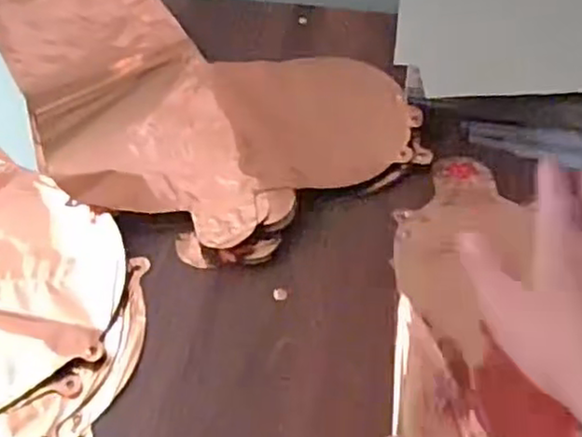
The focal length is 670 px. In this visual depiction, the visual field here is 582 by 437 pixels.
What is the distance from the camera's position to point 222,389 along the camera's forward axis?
1.288ft

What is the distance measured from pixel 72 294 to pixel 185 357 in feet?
0.270

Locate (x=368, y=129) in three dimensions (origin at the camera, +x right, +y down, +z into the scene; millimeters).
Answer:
(56, -65, 493)

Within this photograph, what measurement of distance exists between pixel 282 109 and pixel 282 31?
0.126 meters

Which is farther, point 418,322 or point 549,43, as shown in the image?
point 549,43

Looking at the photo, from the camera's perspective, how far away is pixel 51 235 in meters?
0.436

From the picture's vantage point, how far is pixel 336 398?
0.390 m

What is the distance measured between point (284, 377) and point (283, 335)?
0.085ft

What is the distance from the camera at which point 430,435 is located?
37.5 cm

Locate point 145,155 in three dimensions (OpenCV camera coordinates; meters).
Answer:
(-0.106, -0.046, 0.477)

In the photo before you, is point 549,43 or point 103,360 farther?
point 549,43

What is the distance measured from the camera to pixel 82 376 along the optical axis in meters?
0.387

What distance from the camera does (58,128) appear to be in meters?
0.486

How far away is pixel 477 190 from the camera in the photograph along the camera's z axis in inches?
18.89

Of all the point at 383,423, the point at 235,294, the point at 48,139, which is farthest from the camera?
the point at 48,139

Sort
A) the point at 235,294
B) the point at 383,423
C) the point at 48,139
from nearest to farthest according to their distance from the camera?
the point at 383,423
the point at 235,294
the point at 48,139

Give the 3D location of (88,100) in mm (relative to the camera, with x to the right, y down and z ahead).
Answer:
(-158, -92, 506)

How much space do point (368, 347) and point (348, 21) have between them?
1.023 ft

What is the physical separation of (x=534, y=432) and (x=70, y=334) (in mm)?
263

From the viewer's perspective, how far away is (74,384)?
0.384 metres

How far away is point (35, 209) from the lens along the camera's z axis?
1.475 ft

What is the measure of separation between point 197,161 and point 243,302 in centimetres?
10.9
